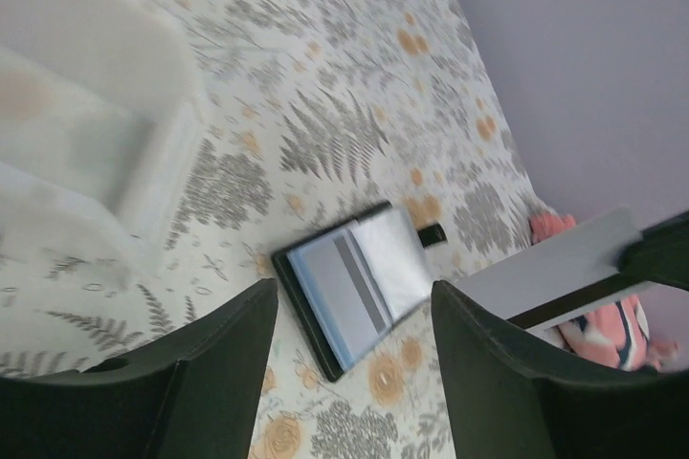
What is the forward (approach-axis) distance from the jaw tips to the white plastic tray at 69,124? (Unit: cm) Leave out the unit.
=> 11.4
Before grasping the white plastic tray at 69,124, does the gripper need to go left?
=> yes
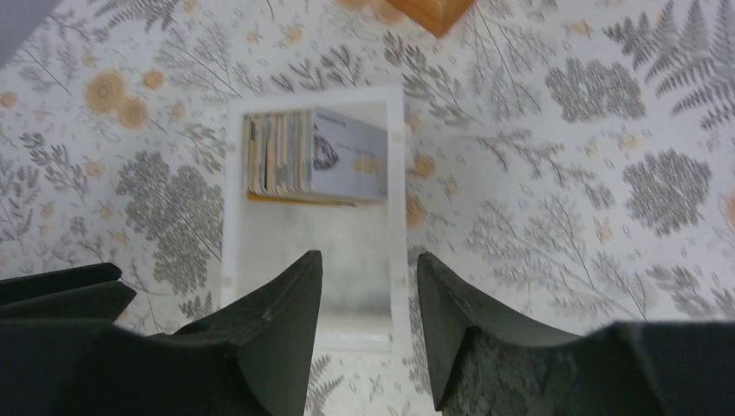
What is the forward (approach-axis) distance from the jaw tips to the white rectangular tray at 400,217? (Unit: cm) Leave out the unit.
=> 6.4
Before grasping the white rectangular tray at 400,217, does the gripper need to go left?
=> no
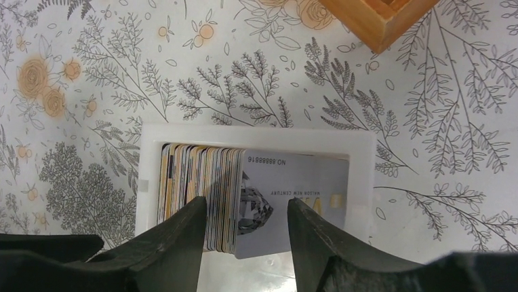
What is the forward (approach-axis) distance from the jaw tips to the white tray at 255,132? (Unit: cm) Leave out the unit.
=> 2.2
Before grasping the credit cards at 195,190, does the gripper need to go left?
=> yes
